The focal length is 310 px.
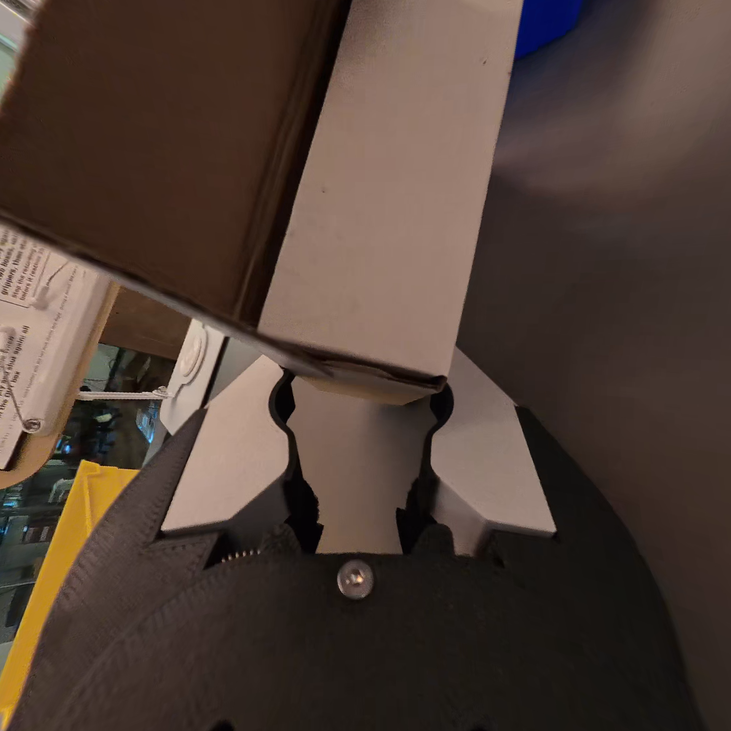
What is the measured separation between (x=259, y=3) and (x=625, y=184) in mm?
150

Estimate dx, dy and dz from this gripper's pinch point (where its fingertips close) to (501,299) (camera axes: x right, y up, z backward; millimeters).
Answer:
(70, 19, -2)

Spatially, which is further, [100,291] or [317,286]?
[100,291]

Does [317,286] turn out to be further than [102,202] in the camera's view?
Yes

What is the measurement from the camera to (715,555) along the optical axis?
89 millimetres

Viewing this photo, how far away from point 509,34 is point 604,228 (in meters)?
0.084

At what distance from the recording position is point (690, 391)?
4.00 inches

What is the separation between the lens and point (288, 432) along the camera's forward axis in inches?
3.28

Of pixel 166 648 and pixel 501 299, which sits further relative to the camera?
pixel 501 299

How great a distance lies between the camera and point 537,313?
14.2 cm

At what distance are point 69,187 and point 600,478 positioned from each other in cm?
15.5

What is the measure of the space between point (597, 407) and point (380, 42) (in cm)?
14.0

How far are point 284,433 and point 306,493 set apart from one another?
0.144 metres

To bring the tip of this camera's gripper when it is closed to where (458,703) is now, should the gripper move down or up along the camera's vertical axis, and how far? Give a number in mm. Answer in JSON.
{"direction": "down", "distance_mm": 57}

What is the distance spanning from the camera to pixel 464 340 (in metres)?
0.164

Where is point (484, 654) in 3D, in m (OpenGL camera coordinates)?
(0.016, -0.040, -0.042)

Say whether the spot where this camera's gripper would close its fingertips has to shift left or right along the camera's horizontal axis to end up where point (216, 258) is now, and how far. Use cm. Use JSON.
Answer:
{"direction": "left", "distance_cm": 2.9}

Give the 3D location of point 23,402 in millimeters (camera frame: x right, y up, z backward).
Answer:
(-319, -34, -285)

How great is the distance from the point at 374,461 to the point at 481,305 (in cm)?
10.7

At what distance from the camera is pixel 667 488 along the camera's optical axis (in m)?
0.099

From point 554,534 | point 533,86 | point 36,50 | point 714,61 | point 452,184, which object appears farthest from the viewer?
point 533,86

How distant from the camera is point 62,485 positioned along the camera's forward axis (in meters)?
3.780

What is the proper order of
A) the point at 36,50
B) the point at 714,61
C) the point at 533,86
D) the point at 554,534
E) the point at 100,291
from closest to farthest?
1. the point at 36,50
2. the point at 554,534
3. the point at 714,61
4. the point at 533,86
5. the point at 100,291

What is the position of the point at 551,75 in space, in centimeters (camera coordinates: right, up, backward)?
(10.3, 16.1, -17.1)

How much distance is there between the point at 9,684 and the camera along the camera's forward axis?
0.255m

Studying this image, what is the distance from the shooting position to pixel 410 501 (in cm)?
15.8

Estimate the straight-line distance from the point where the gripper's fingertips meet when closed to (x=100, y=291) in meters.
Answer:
0.304
